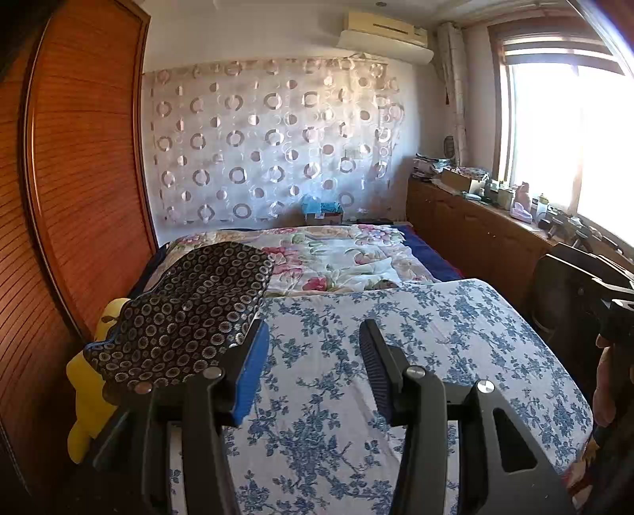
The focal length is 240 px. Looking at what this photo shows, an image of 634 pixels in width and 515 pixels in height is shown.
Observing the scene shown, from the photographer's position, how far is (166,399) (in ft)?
0.199

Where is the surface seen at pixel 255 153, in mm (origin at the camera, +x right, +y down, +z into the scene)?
(-485, -899, 1809)

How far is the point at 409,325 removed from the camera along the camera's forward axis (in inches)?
14.79

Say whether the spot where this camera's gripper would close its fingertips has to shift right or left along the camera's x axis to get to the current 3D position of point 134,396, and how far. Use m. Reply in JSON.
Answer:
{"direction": "left", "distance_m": 0.059}

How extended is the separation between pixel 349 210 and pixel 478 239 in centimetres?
117.1

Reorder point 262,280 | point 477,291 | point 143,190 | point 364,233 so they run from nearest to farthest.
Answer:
point 262,280
point 477,291
point 143,190
point 364,233

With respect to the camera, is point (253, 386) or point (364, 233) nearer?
point (253, 386)

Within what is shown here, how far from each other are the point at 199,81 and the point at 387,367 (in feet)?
7.310

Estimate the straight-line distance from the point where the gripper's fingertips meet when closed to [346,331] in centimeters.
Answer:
25.2

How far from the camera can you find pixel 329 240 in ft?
4.392

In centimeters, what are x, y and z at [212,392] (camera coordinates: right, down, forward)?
(-3.2, 4.1, 6.4)

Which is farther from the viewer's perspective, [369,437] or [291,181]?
[291,181]

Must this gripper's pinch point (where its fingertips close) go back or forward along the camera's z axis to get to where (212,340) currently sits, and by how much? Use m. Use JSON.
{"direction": "forward", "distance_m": 0.113}

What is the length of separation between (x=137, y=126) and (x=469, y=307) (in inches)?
56.14

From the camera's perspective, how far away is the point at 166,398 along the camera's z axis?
0.201 feet

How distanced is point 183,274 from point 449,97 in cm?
238.9

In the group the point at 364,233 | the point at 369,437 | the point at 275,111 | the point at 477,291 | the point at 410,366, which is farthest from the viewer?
the point at 275,111

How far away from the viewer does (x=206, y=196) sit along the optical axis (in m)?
1.886

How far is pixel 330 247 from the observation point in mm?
1268

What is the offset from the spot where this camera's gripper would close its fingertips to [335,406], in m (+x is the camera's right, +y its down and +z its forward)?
(0.025, 0.135, 0.121)

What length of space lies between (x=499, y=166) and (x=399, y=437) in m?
2.071

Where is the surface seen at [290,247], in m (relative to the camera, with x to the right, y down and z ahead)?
(-0.126, -0.078, 1.261)

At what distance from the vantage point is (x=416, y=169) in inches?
80.93

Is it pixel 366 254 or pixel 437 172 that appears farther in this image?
pixel 437 172

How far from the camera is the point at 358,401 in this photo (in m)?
0.256

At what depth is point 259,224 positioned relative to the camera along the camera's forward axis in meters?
2.094

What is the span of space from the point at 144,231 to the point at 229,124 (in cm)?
116.8
